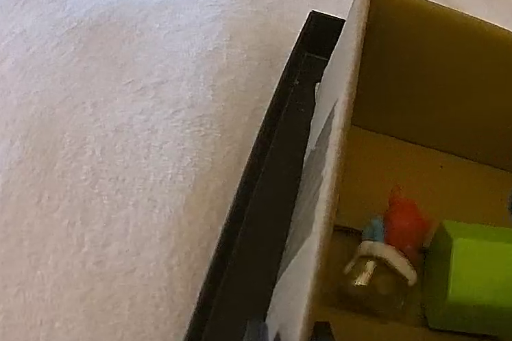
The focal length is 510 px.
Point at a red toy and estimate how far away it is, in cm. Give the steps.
Location: (406, 222)
Endpoints: (383, 216), (427, 232)
Span in pixels = √((427 - 383)² + (232 - 216)²) = 47 px
Real span ≈ 2.2 cm
Depth = focal length · real span / span in pixels = 510 · 2.2 / 47 = 23.9 cm
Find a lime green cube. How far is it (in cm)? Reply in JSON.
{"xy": [489, 280], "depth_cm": 20.2}
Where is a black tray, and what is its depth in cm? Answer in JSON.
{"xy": [256, 194], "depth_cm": 25.3}
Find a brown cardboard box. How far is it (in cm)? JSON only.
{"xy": [468, 78], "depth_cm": 23.7}
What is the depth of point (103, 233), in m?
0.232
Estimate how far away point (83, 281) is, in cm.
21.8
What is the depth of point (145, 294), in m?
0.220
